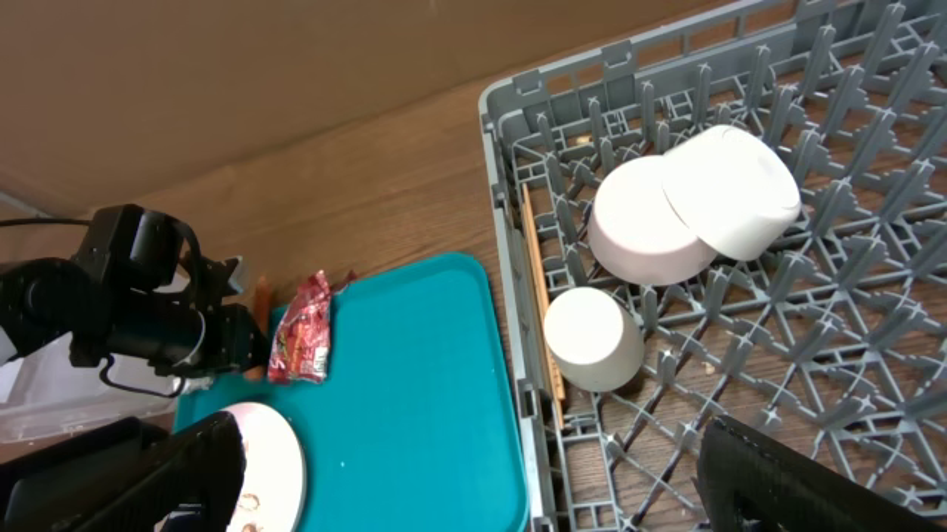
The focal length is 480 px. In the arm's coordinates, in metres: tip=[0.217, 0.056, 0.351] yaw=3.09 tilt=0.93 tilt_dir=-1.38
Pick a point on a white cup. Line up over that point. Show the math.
White cup: at (589, 330)
Spot straight below the gripper: (605, 488)
Gap right in the picture ~ 0.009 m, ignoring height (the point only appears left of the landing spot because of the viewpoint)
Gap up in the picture ~ 0.100 m
Picture right, in the arm's axes = (cos(yaw), sin(yaw)) = (cos(3.09), sin(3.09)) = (-0.999, 0.052)
Picture up, in the arm's axes = (-sin(yaw), cos(yaw)) = (-0.052, -0.999)
Move = gap right * picture right + gap up * picture up = 0.009 * (-0.999, 0.052) + 0.100 * (-0.052, -0.999) = (-0.014, -0.099) m
New position = tip + move = (0.217, 0.056) + (-0.014, -0.099) = (0.203, -0.043) m
Distance to move = sqrt((-0.014)**2 + (-0.099)**2) = 0.100 m
Lined up already (within 0.02 m)? 0.100 >= 0.02, so no
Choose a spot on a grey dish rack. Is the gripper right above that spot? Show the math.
Grey dish rack: at (796, 345)
Spot straight below the gripper: (605, 488)
Gap right in the picture ~ 0.160 m
Gap up in the picture ~ 0.101 m
Picture right, in the arm's axes = (cos(yaw), sin(yaw)) = (cos(3.09), sin(3.09)) = (-0.999, 0.052)
Picture up, in the arm's axes = (-sin(yaw), cos(yaw)) = (-0.052, -0.999)
Move = gap right * picture right + gap up * picture up = 0.160 * (-0.999, 0.052) + 0.101 * (-0.052, -0.999) = (-0.165, -0.093) m
New position = tip + move = (0.217, 0.056) + (-0.165, -0.093) = (0.052, -0.037) m
Distance to move = sqrt((-0.165)**2 + (-0.093)**2) = 0.189 m
Lined up (within 0.02 m)? 0.189 >= 0.02, so no
